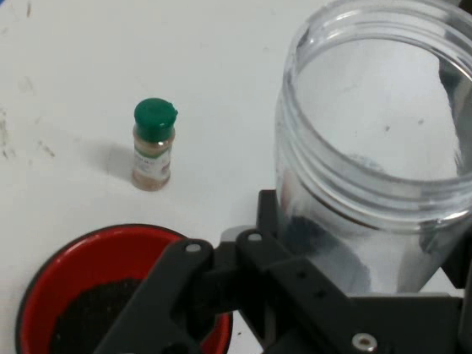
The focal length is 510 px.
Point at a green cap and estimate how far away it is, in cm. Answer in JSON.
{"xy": [155, 114], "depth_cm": 45.3}
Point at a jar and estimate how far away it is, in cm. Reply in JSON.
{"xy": [154, 132], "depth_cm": 45.3}
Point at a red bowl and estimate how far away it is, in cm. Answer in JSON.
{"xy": [114, 253], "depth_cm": 43.3}
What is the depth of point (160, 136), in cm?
46.1
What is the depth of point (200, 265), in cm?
13.2
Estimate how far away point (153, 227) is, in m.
0.434
